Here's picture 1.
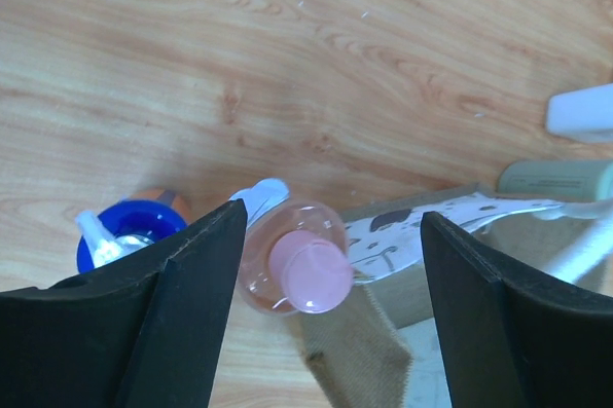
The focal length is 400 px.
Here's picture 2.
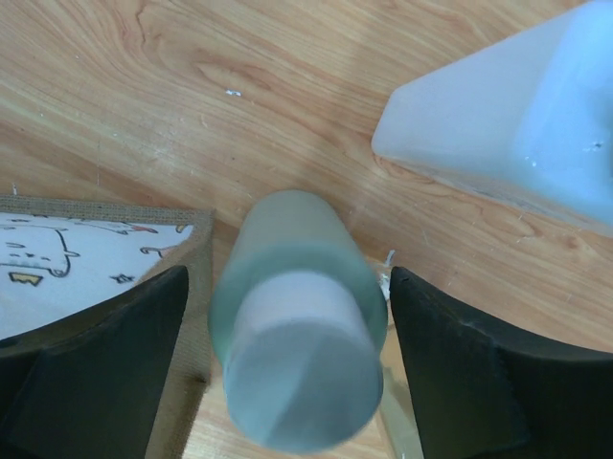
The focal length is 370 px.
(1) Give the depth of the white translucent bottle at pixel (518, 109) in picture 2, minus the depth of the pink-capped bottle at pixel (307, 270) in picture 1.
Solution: -7.0 centimetres.
